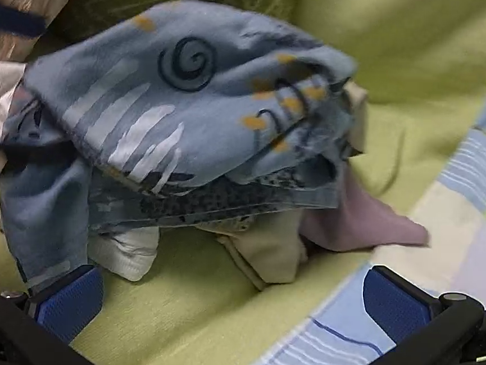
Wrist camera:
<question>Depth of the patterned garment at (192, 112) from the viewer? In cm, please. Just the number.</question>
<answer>20.8</answer>
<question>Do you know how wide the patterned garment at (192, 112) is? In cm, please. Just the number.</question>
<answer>11.3</answer>
